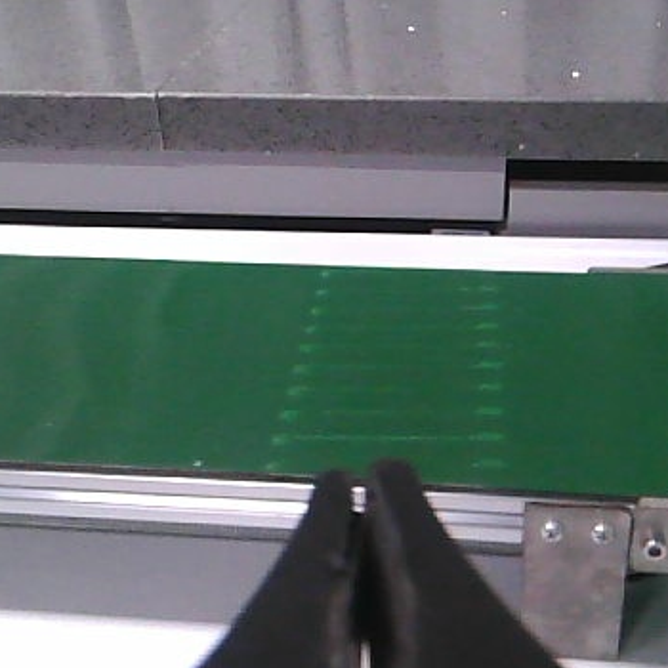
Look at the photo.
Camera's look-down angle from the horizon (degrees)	32 degrees
